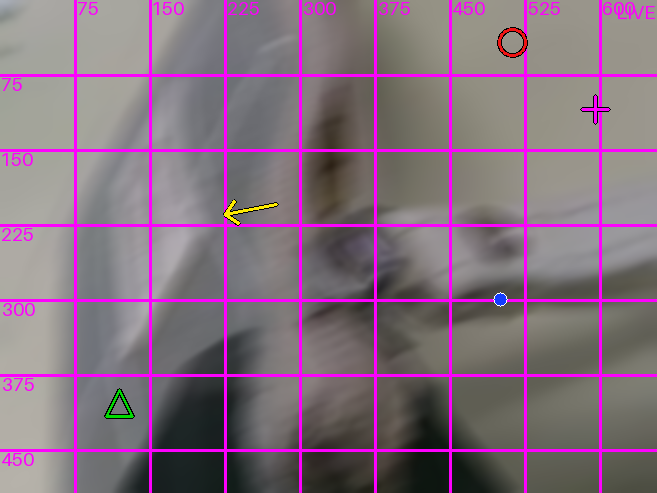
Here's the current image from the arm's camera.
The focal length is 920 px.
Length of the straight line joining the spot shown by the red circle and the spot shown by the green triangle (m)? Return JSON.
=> {"value_m": 0.094}
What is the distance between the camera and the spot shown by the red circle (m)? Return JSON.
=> {"value_m": 0.171}
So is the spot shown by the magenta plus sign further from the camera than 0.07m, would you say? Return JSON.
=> {"value": true}
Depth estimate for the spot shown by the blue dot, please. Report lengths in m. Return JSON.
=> {"value_m": 0.088}
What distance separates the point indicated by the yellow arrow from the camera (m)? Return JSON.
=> {"value_m": 0.135}
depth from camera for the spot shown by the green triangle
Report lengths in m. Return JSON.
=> {"value_m": 0.147}
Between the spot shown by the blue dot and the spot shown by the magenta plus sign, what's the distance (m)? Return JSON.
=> {"value_m": 0.068}
